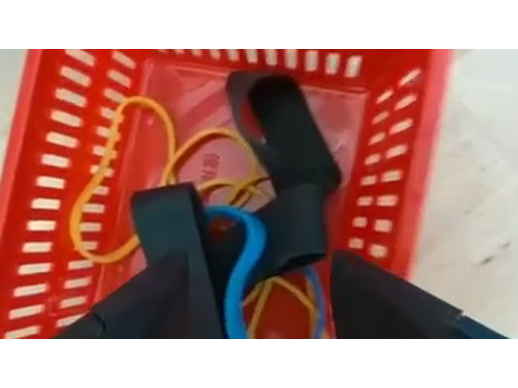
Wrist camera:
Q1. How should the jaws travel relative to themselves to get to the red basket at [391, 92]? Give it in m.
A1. 0.045m to the right; 0.031m up; 0.055m forward.

